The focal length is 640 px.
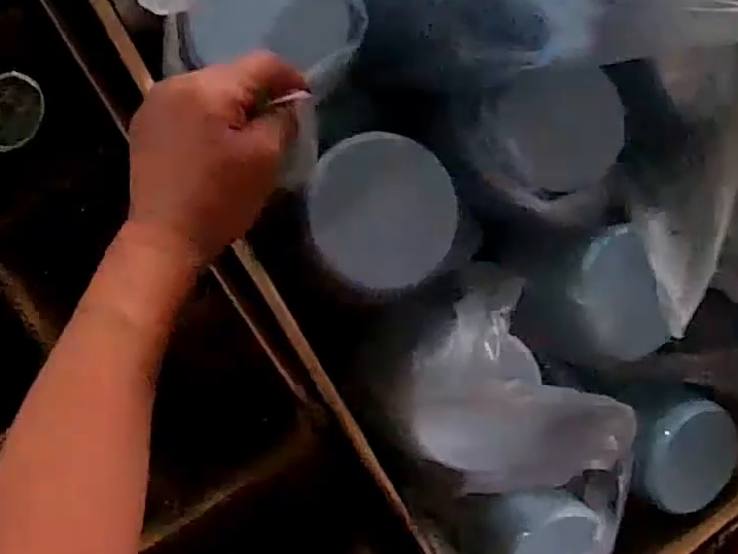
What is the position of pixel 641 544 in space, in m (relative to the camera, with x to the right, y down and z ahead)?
(0.214, 0.202, 0.432)

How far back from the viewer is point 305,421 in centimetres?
38.6

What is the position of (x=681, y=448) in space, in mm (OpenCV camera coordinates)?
(237, 124, 429)

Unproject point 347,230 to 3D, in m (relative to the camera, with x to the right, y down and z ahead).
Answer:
(-0.012, -0.026, 0.354)

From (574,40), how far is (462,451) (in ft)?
0.794

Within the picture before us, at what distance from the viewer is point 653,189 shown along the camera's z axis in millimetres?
394

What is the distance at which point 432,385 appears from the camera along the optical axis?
36.7 cm

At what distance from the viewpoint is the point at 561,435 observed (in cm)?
37.1

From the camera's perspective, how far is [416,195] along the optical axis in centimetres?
35.4

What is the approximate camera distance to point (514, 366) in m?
0.371

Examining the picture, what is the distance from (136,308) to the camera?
26.5 centimetres

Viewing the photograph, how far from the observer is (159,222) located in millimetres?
270

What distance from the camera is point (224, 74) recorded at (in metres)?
0.275
